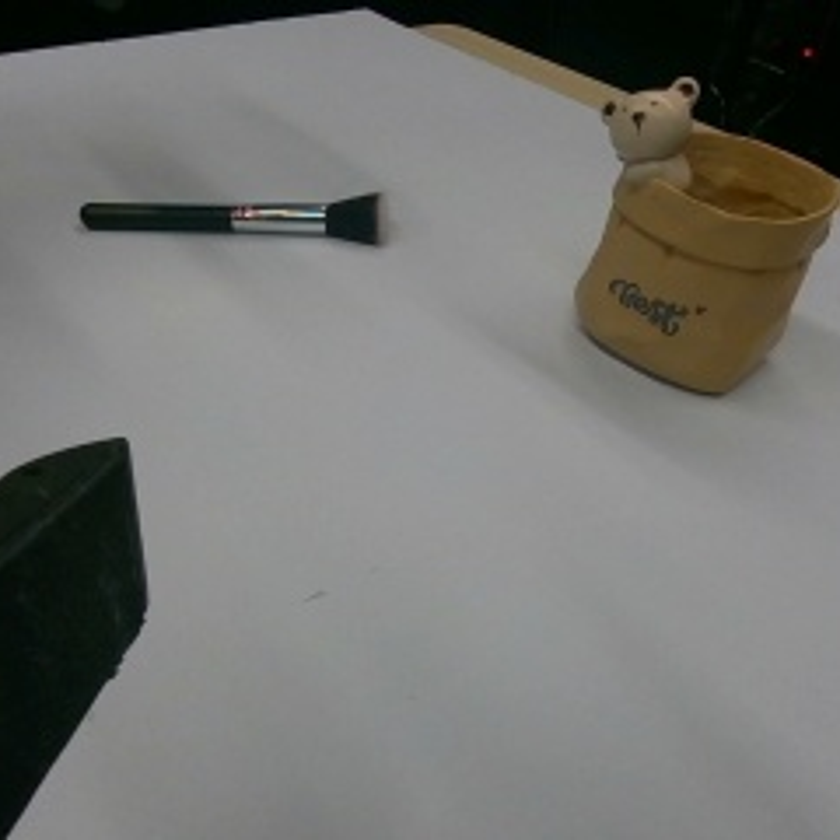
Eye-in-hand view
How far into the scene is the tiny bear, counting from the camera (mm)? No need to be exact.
256
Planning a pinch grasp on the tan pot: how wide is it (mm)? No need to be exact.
72
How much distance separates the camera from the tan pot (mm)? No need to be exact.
276
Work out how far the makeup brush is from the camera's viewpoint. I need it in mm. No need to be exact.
369
